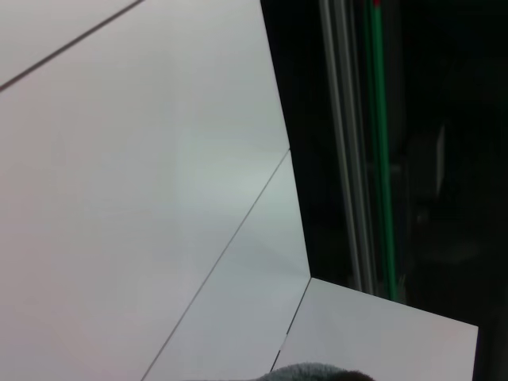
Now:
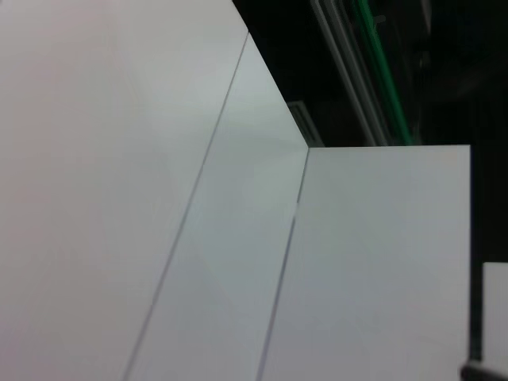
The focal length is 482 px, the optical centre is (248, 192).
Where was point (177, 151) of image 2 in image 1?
[192, 250]
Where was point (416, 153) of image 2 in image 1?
[421, 316]
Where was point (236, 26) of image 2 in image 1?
[280, 138]
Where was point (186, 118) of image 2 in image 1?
[211, 217]
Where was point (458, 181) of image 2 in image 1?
[460, 361]
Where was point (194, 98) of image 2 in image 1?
[225, 199]
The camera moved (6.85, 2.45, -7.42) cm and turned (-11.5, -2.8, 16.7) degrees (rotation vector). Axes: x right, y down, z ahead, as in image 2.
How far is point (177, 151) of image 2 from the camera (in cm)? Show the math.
In image 1: (192, 250)
Lens distortion: small
With the camera's turn undone = (192, 250) rotated by (11.5, 2.8, -16.7) degrees = (221, 164)
Parallax in x = 221 - 177 = 44 px
Pixels from centre = 221 - 248 = -27 px
Depth = (focal length * move right - pixels from centre * move ahead) / parallax = (482 * 6.85 - (-27) * (-7.42)) / 44 = (3301.7 - 200.34) / 44 = 3101.36 / 44 = 70.5 cm
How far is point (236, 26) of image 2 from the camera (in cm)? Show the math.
In image 1: (280, 138)
Lens distortion: small
With the camera's turn undone = (280, 138) rotated by (11.5, 2.8, -16.7) degrees = (273, 26)
Parallax in x = 273 - 236 = 37 px
Pixels from centre = 273 - 248 = 25 px
Depth = (focal length * move right - pixels from centre * move ahead) / parallax = (482 * 6.85 - 25 * (-7.42)) / 37 = (3301.7 - (-185.5)) / 37 = 3487.2 / 37 = 94.2 cm
